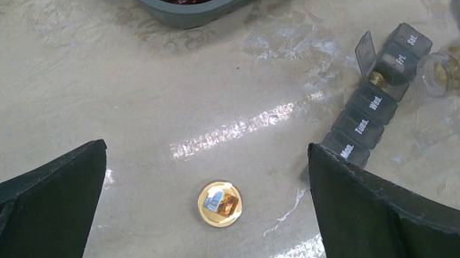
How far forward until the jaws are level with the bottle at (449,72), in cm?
About 10.5 cm.
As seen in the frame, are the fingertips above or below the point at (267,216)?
In the frame, the fingertips are above the point at (267,216).
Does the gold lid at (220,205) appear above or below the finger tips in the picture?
The gold lid at (220,205) appears below the finger tips in the picture.
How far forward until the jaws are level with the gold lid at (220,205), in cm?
About 4.2 cm.
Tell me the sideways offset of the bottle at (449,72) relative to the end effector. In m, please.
It comes to 0.181 m right.
